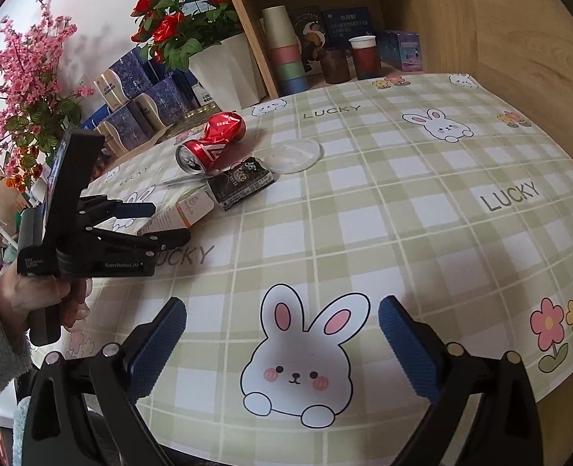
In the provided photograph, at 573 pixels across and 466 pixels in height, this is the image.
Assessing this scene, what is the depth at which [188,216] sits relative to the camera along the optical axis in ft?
0.788

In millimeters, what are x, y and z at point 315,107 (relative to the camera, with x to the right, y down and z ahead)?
(48, -208, 363)

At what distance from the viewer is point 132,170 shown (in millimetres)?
458

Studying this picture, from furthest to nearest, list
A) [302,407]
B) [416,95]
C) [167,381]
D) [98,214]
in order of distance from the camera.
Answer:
1. [416,95]
2. [98,214]
3. [167,381]
4. [302,407]

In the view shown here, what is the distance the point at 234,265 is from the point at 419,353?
158 millimetres

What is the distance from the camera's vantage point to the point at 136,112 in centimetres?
63.5

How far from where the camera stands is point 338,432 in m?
0.098

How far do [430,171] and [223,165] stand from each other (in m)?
0.256

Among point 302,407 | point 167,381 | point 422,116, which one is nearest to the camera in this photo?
point 302,407

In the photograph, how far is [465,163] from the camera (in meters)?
0.196

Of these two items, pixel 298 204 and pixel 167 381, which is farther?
pixel 298 204

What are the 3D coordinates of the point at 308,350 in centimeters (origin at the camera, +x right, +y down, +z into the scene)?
(1.4, 7.3, 13.7)

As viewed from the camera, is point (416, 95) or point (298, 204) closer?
point (298, 204)

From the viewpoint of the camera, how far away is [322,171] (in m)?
0.245

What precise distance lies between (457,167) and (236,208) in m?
0.237

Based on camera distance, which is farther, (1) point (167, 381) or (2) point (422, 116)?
(2) point (422, 116)

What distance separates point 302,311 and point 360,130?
23.8cm

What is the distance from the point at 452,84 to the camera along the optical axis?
1.102 feet

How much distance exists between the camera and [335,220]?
0.198m

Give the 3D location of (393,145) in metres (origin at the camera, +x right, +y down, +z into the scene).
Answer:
(0.122, -0.099, 0.243)

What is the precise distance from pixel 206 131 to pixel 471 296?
378 mm

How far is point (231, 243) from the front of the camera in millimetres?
215

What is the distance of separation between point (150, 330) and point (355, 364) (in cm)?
11.1
